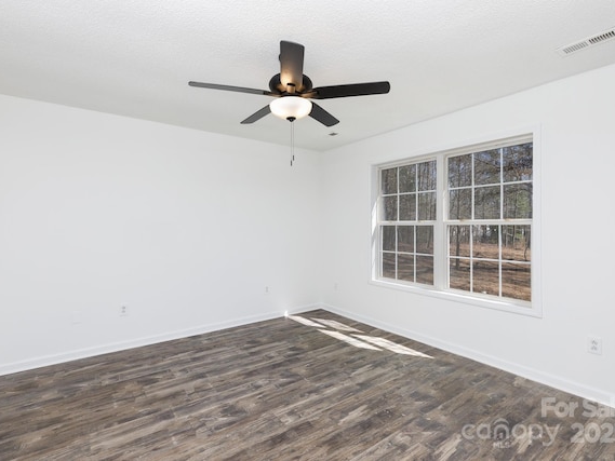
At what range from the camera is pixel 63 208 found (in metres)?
3.40

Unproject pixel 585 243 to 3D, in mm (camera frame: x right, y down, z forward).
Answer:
(2280, 108, 2692)

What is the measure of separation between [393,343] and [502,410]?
4.79ft

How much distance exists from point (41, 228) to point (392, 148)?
4.08 m

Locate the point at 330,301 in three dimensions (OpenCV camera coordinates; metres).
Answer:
(0.36, 1.16, 5.32)

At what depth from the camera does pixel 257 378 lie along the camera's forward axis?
3033 millimetres

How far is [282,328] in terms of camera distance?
4.44m

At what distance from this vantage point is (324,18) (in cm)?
198

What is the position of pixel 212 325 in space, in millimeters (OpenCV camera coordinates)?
(-1274, 1270, 4351)

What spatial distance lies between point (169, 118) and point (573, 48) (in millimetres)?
3766

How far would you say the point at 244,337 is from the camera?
13.5 feet

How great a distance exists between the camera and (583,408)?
8.27 feet

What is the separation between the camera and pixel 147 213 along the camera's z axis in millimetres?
3899

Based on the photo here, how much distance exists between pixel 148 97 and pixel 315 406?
3.18m

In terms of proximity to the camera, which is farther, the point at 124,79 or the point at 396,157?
the point at 396,157

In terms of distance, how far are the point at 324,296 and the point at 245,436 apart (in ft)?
10.9

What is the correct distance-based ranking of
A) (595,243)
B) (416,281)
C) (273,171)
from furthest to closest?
(273,171), (416,281), (595,243)

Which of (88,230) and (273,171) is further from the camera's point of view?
(273,171)

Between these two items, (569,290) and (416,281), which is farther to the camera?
(416,281)

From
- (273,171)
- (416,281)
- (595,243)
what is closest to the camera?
(595,243)

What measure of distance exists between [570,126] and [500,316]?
1815mm

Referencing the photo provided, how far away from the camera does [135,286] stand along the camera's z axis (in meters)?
3.82

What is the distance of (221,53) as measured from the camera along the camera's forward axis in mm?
2354
